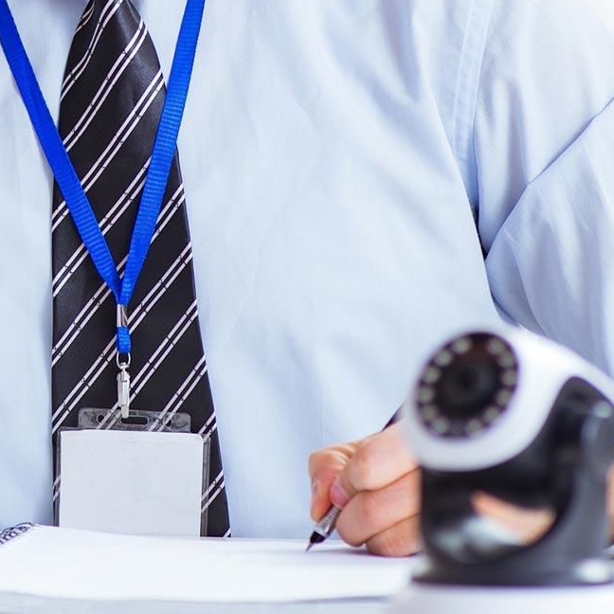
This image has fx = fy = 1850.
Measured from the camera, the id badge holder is 107.1 centimetres away.
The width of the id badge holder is 7.1 centimetres.
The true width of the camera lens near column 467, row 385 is 3.8 centimetres.
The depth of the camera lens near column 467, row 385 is 60.6 centimetres.
